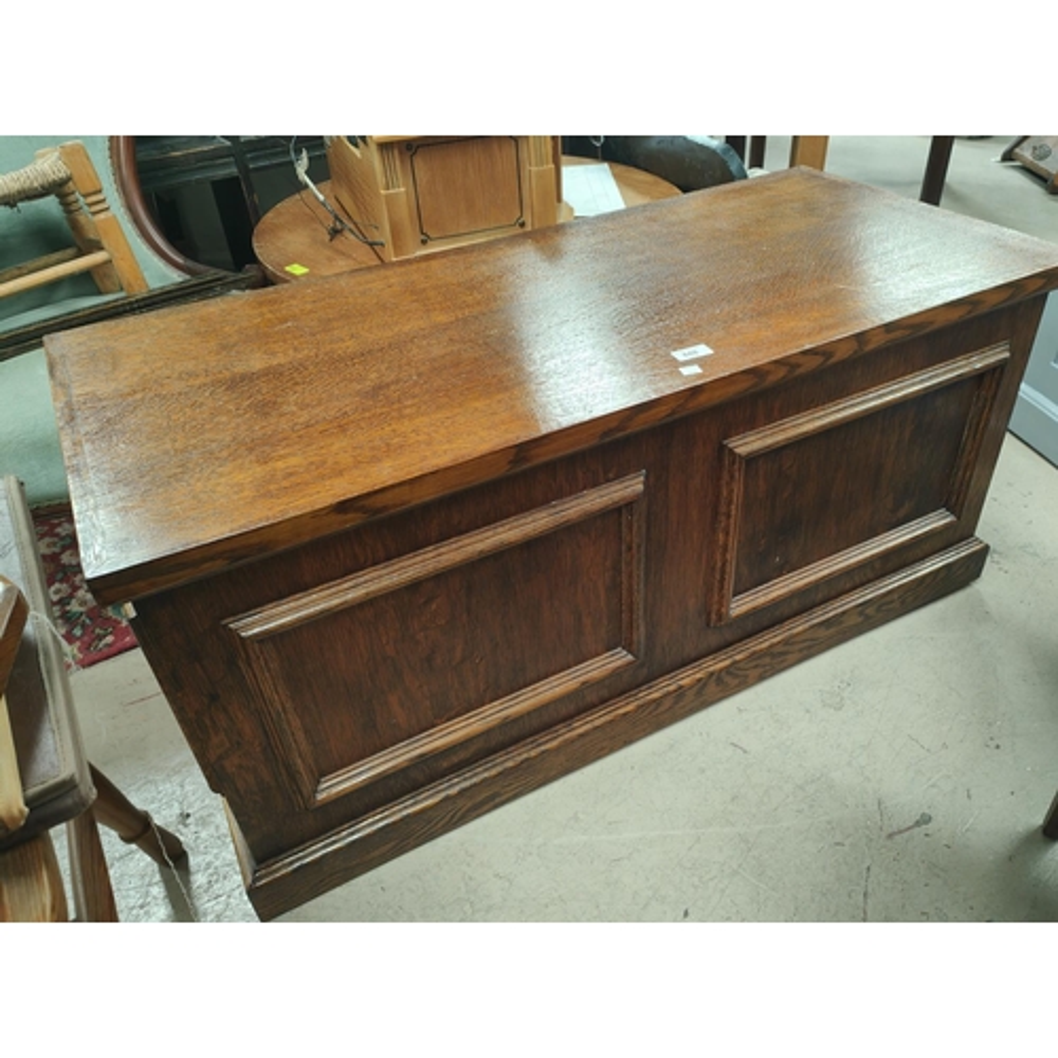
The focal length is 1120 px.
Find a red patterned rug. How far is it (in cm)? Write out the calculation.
Pixel: (75, 595)
Opposite edges: (41, 508), (104, 659)
Size in the image = sqrt((104 - 41)**2 + (659 - 508)**2) = 164 px
Real size ~ 22.9 cm
Depth = focal length * real size / size in the image = 1120 * 22.9 / 164 = 156.4 cm
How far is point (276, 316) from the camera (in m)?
1.197
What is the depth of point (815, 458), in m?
1.239
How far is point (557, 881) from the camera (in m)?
1.228
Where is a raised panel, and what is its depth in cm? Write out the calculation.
Pixel: (449, 637)
Opposite edges: (267, 718), (640, 553)
Size in the image = sqrt((640 - 267)**2 + (718 - 553)**2) = 408 px
Real size ~ 41.2 cm
Depth = focal length * real size / size in the image = 1120 * 41.2 / 408 = 113.1 cm
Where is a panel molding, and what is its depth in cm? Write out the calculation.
Pixel: (409, 576)
Opposite edges: (265, 720), (642, 538)
Size in the image = sqrt((642 - 265)**2 + (720 - 538)**2) = 419 px
Real size ~ 40.9 cm
Depth = focal length * real size / size in the image = 1120 * 40.9 / 419 = 109.3 cm
